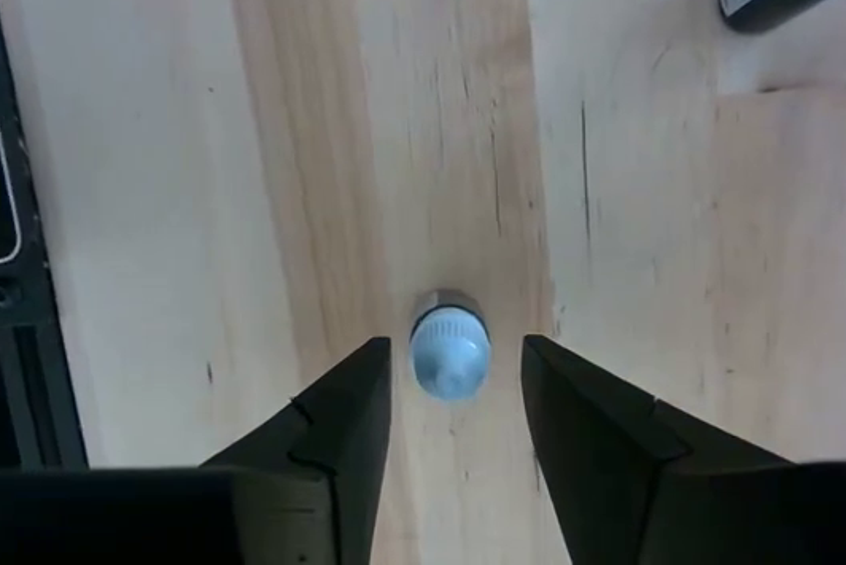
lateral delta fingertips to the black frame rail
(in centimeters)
11.8 to the left
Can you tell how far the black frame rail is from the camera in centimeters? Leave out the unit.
14.2
